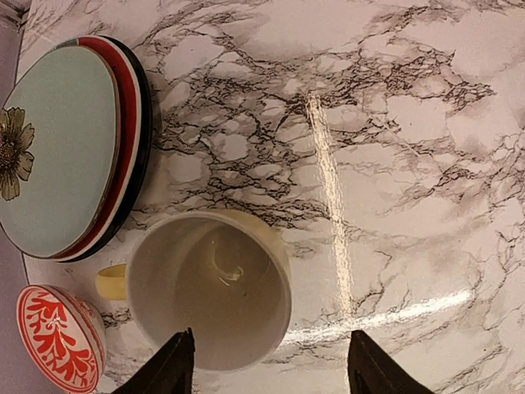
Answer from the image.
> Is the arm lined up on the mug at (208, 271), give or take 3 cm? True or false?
false
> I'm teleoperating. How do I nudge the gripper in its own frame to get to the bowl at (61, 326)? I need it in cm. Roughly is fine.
left: 22 cm / down: 13 cm / forward: 8 cm
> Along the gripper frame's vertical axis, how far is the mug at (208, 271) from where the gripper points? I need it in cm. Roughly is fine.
down: 5 cm
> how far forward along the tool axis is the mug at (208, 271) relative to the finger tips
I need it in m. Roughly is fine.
0.11 m
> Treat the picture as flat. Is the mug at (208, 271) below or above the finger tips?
above
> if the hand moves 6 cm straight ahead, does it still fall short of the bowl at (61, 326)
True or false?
true
